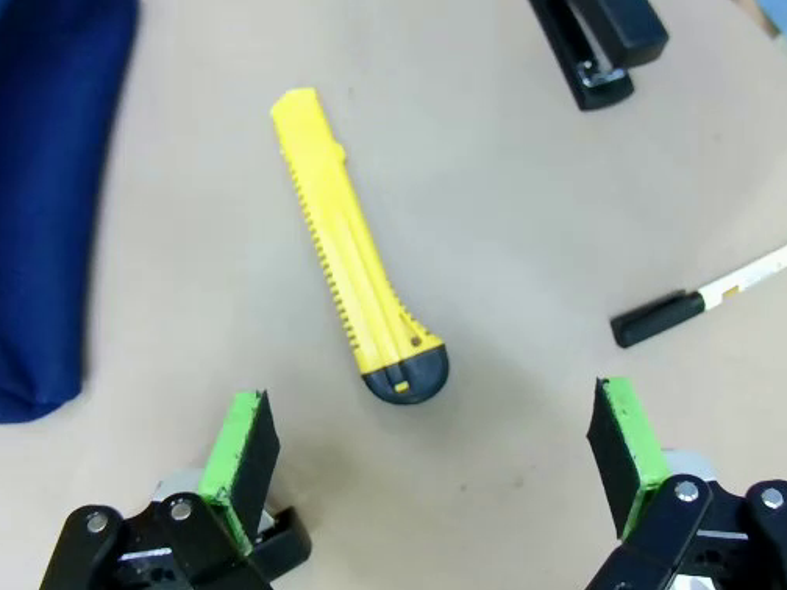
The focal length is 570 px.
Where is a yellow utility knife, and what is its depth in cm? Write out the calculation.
Location: (403, 364)
Edge pixels: (274, 106), (423, 400)
Span in the image = √((423 − 274)² + (400 − 106)²) = 330 px
Real span ≈ 14.2 cm
Depth = focal length × real span ÷ span in the image = 570 × 14.2 ÷ 330 = 24.5 cm
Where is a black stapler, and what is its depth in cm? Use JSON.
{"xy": [605, 31], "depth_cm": 22.7}
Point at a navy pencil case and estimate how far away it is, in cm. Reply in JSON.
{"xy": [8, 103], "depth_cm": 18.1}
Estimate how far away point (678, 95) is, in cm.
27.1
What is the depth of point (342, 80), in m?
0.25
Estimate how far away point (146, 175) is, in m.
0.24
